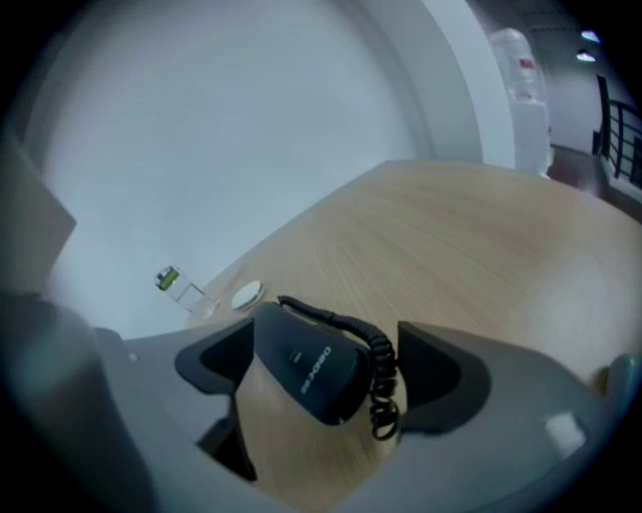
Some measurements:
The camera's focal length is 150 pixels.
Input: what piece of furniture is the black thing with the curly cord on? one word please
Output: table
Input: Camera-to-spot at <280, 259> range (centimeters)? Leave out the unit.
Output: 34
Input: What's the spatial distance between the spot at <209, 148> and the spot at <280, 259> (centimeters)? Leave out the unit.
Output: 44
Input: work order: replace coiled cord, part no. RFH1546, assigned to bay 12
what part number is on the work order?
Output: the part number is RFH1546.
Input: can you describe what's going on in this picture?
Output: a gripper's two dark-tipped jaws are on either side of a black handheld device with a coiled cord, on a light wood table. a small clear container with a yellow-green part and a round white object sit near the table's edge. there's a plain white wall behind, and a walkway with a dark railing off to the right.
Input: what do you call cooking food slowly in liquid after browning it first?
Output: braising
Input: Please estimate how far the handset @ <306, 370> lies from the spot at <368, 136>. In centimeters, please. Leave out the unit.
Output: 65
Input: Judging by depth only, is the handset @ <306, 370> nearer to the viewer than the spot at <368, 136>?
Output: yes
